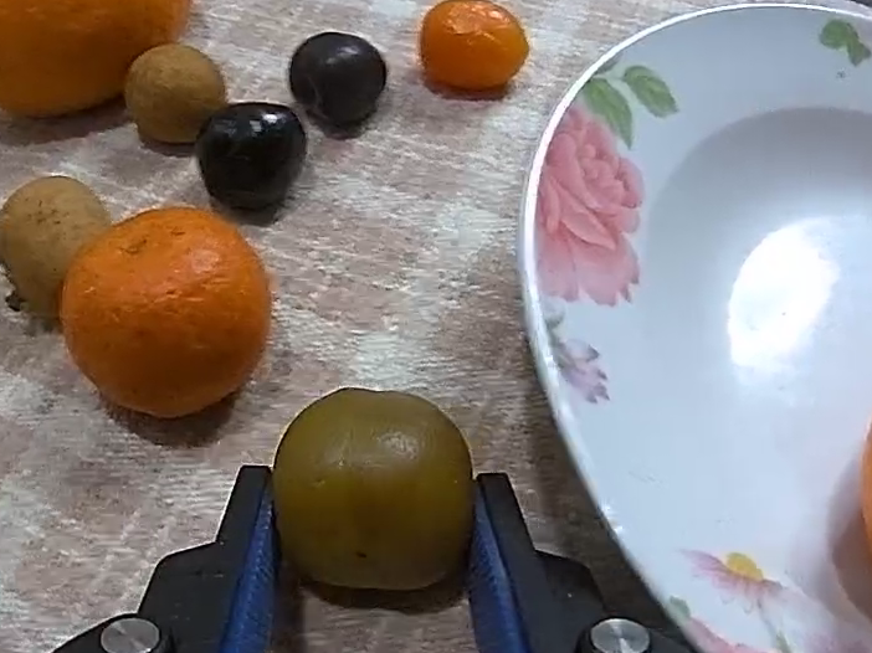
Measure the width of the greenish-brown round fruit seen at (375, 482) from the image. Somewhere near 3.0 cm.
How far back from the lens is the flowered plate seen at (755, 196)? Roughly 15.7 cm from the viewpoint.
